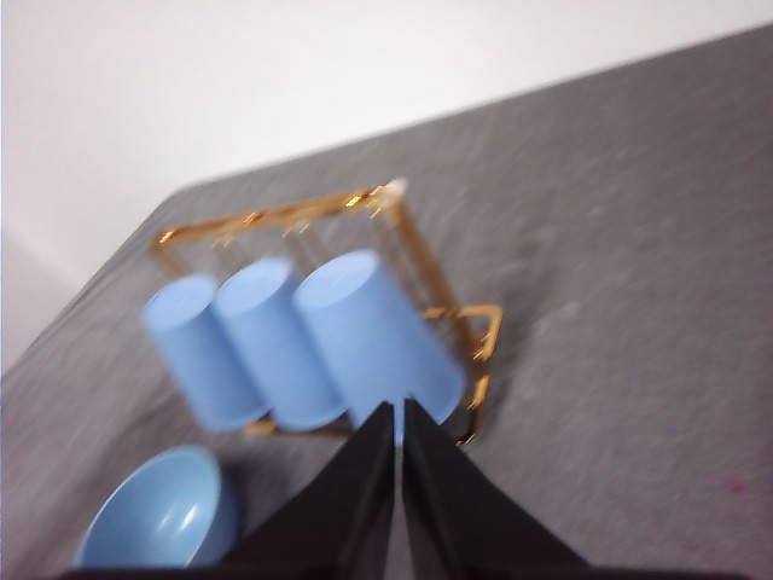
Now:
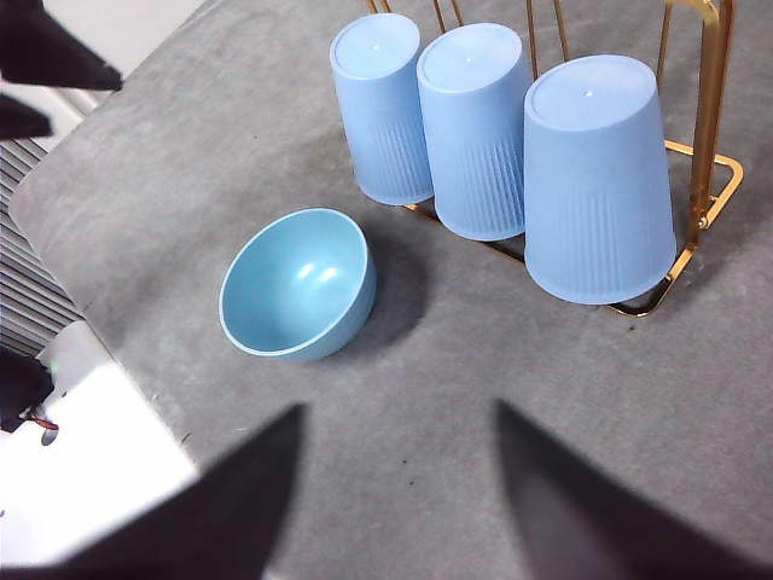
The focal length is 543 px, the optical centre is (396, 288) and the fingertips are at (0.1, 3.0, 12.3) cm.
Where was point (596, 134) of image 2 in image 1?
[350, 300]
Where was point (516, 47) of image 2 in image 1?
[287, 267]
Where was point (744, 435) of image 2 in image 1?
[577, 504]
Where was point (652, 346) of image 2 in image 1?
[485, 462]
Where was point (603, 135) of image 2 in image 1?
[355, 300]
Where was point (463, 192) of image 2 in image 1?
[290, 388]
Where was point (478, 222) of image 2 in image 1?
[312, 410]
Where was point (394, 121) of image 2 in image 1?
[211, 351]
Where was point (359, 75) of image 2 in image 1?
[171, 324]
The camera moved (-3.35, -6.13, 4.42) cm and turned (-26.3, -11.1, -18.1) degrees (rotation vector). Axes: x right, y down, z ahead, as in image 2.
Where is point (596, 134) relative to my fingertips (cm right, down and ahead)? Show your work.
Same point in image 1: (350, 300)
Lens distortion: small
With the camera's turn undone = (350, 300) rotated by (26.3, 11.1, 18.1) degrees = (498, 38)
Shift in x = 498 − 596 = -98 px
Pixels from centre = 498 − 396 = 102 px
Depth = (focal length × move right − pixels from centre × move ahead) ÷ shift = (543 × (-3.35) − 102 × 4.42) ÷ (-98) = (-1819.05 − 450.84) ÷ (-98) = -2269.89 ÷ (-98) = 23.2 cm
Right of the camera = (x − centre x) × depth ÷ focal length = (596 − 396) × 23.2 ÷ 543 = 8.5 cm
Down from the camera = (y − centre y) × depth ÷ focal length = (134 − 288) × 23.2 ÷ 543 = -6.6 cm
From the fingertips = (right, down, depth) − fingertips = (8.5, -6.6, 23.2) − (0.1, 3.0, 12.3) = (8.4, -9.6, 10.9) cm
Between the fingers? no
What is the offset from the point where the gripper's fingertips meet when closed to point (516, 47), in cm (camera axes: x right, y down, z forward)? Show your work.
Same point in image 1: (287, 267)
Lens distortion: small
With the camera's turn undone = (287, 267) rotated by (26.3, 11.1, 18.1) degrees = (442, -22)
Shift in x = 442 − 516 = -74 px
Pixels from centre = 442 − 396 = 46 px
Depth = (focal length × move right − pixels from centre × move ahead) ÷ shift = (543 × (-3.35) − 46 × 4.42) ÷ (-74) = (-1819.05 − 203.32) ÷ (-74) = -2022.37 ÷ (-74) = 27.3 cm
Right of the camera = (x − centre x) × depth ÷ focal length = (516 − 396) × 27.3 ÷ 543 = 6.0 cm
Down from the camera = (y − centre y) × depth ÷ focal length = (47 − 288) × 27.3 ÷ 543 = -12.1 cm
From the fingertips = (right, down, depth) − fingertips = (6.0, -12.1, 27.3) − (0.1, 3.0, 12.3) = (5.9, -15.1, 15.0) cm
Between the fingers? no
